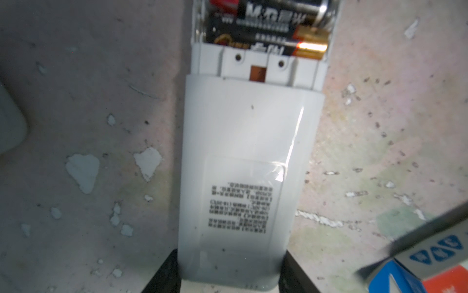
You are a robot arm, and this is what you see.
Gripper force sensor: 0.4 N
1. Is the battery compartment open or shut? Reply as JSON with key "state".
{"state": "open"}
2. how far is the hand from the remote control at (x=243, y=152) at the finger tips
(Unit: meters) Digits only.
0.058
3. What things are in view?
A white remote control with two batteries, dark gripper fingertips, part of a white object at the left, and a blue, red and white object at the lower right, all on a worn grey surface.
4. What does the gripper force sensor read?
The gripper force sensor reads 0.4 N.
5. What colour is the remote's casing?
White
